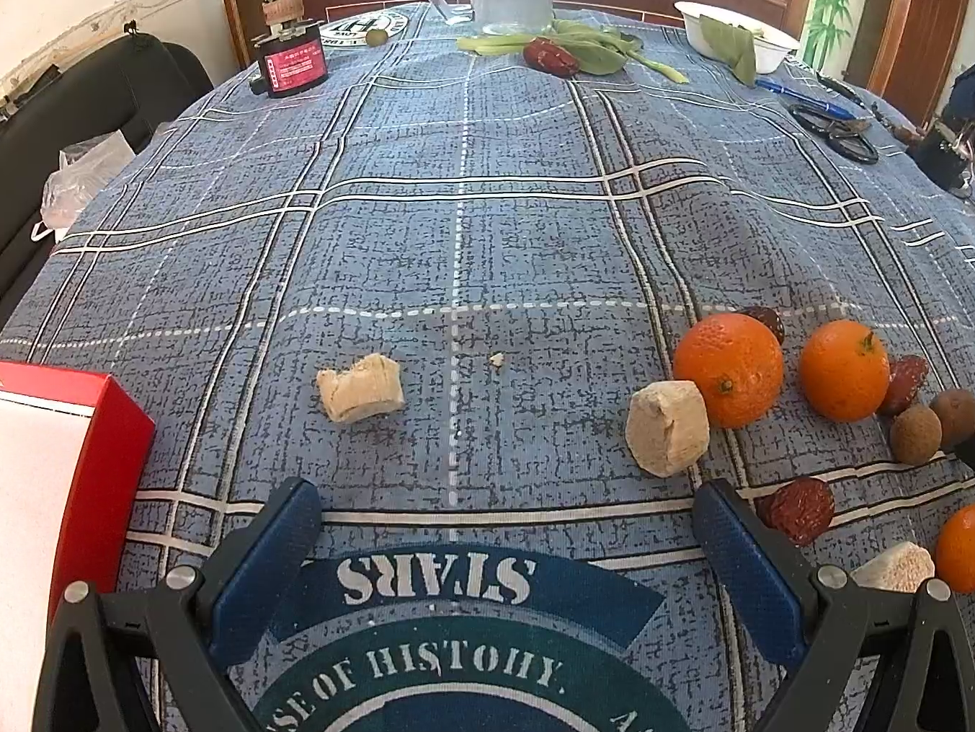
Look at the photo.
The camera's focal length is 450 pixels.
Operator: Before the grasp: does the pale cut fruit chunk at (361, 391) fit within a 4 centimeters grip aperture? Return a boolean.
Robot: True
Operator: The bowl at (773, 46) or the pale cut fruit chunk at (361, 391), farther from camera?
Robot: Probably the bowl.
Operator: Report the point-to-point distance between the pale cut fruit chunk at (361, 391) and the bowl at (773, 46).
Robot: Estimated: 49.4 centimeters.
